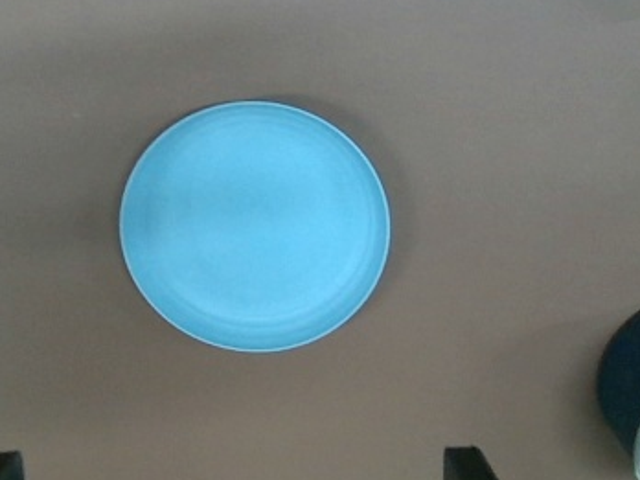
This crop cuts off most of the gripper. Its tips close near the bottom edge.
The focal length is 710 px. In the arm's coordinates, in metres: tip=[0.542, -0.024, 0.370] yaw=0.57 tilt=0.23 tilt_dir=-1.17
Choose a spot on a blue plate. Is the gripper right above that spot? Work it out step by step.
Blue plate: pixel (252, 210)
Where the gripper would land: (283, 110)
Gap right in the picture ≈ -0.025 m
Gap up in the picture ≈ -0.078 m
Picture right, in the arm's axes = (cos(yaw), sin(yaw)) = (cos(0.57), sin(0.57)) = (0.842, 0.540)
Picture up, in the arm's axes = (-sin(yaw), cos(yaw)) = (-0.540, 0.842)
Move = gap right × picture right + gap up × picture up = -0.025 × (0.842, 0.540) + (-0.078) × (-0.540, 0.842) = (0.021, -0.079) m
Goal = tip + move = (0.542, -0.024) + (0.021, -0.079) = (0.563, -0.103) m
Distance to move = √(0.021² + (-0.079)²) = 0.082 m
Lined up (within 0.02 m)? 0.082 ≥ 0.02, so no
